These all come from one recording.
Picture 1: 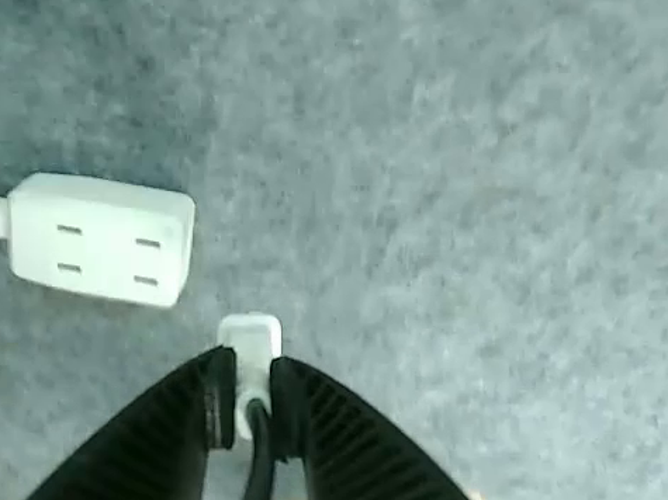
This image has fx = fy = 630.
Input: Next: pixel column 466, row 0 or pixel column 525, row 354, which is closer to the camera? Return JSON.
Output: {"result": "pixel column 466, row 0"}
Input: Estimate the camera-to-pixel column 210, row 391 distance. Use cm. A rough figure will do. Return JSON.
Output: {"result_cm": 11}
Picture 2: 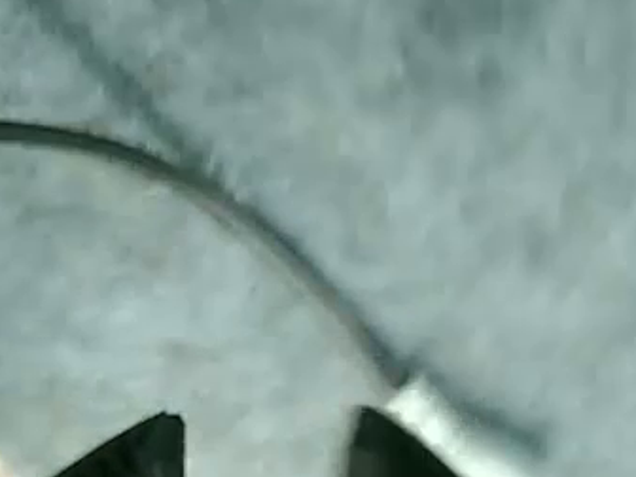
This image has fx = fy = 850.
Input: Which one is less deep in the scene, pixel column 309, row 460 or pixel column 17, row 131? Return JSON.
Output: {"result": "pixel column 17, row 131"}
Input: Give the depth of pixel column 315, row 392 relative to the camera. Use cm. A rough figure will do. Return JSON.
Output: {"result_cm": 19}
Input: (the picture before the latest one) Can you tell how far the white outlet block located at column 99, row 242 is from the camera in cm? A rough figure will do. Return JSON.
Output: {"result_cm": 18}
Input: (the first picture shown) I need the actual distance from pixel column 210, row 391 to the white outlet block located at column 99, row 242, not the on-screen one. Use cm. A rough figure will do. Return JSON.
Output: {"result_cm": 9}
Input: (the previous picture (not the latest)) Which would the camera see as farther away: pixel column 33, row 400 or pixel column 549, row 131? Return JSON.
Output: {"result": "pixel column 33, row 400"}
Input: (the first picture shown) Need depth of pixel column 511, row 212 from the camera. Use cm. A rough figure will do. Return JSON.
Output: {"result_cm": 20}
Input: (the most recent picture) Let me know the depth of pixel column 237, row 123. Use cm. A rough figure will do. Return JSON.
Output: {"result_cm": 16}
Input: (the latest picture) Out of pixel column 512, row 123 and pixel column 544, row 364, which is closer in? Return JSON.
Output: {"result": "pixel column 512, row 123"}
